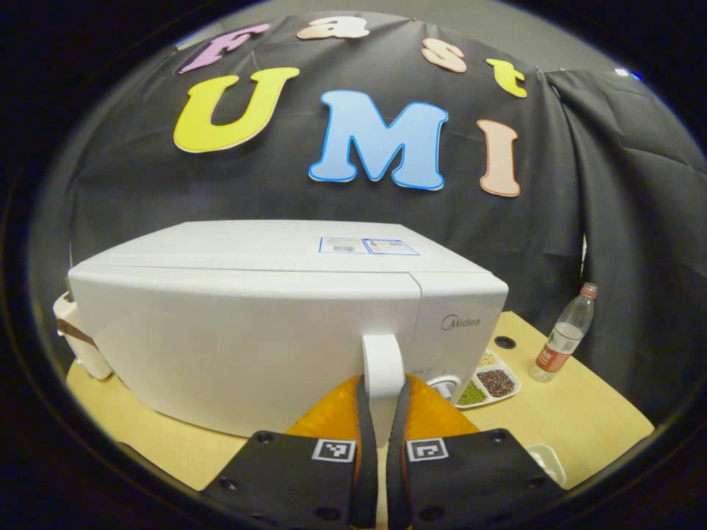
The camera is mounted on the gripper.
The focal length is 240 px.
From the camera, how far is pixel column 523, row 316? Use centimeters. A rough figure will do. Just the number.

68

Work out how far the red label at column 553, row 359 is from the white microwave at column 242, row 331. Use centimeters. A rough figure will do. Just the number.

47

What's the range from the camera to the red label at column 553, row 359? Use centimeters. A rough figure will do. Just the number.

28

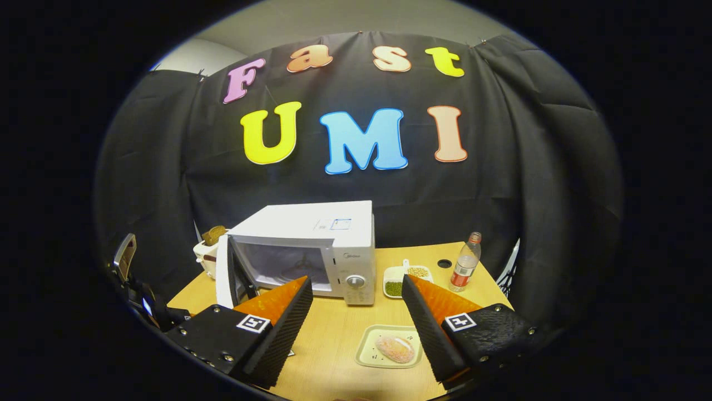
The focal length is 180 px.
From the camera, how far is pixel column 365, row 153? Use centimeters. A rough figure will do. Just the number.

72

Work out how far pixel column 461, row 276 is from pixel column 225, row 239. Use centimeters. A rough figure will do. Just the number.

69

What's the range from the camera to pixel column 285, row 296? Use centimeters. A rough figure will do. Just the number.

11

